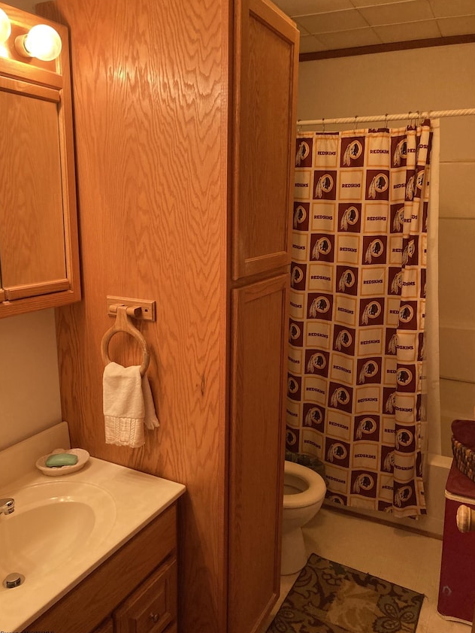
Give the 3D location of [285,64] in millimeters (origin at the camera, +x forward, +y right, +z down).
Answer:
(1559, 143, -754)

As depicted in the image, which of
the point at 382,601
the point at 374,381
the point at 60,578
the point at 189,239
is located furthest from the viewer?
the point at 374,381

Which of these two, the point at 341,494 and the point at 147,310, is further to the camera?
the point at 341,494

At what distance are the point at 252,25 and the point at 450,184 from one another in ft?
6.17

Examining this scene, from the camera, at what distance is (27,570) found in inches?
51.6

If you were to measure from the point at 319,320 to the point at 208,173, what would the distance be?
4.50 feet

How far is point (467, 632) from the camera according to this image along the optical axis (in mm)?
1980

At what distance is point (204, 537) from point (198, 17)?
55.8 inches

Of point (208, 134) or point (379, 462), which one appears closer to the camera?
point (208, 134)

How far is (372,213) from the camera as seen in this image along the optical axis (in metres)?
2.36

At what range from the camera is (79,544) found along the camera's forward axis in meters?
1.34

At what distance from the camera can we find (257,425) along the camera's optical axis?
1.64m

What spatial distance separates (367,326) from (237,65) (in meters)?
1.49

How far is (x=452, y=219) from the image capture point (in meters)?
2.87

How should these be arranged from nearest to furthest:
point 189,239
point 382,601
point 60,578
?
point 60,578 < point 189,239 < point 382,601

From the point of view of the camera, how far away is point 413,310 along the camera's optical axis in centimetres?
231

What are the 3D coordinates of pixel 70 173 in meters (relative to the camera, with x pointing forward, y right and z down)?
(1.49, -0.48, -0.41)

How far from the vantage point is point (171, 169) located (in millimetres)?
1380

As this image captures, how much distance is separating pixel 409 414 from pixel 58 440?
1534 mm

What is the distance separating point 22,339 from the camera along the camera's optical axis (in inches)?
62.1

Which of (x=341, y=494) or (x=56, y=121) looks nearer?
(x=56, y=121)

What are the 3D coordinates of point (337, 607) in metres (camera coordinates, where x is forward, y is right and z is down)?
(2.08, 0.40, 1.16)

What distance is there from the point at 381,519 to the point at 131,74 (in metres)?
2.32
